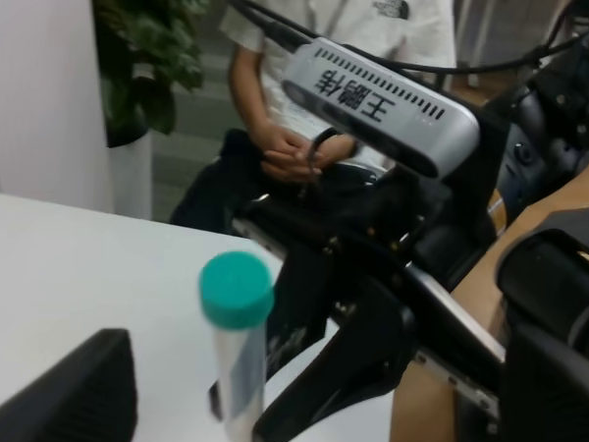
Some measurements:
Q1. How much farther into the scene does the person at (299,122) lie than point (8,426)? (Unit: inches)
A1. 44.2

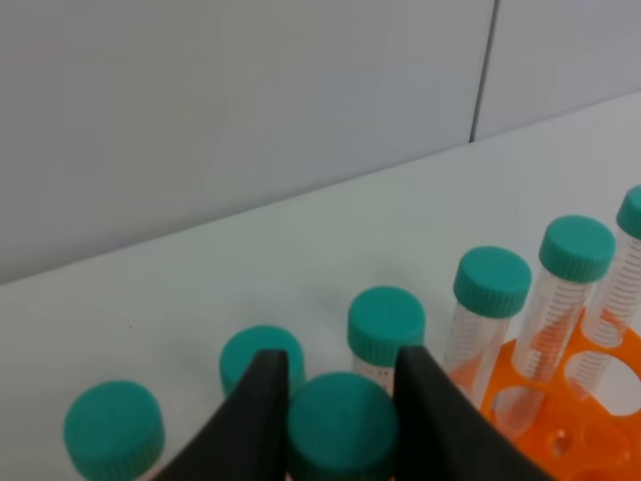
Q2. How much farther into the scene does point (451,233) lie than point (544,406)? (Unit: inches)
A2. 5.8

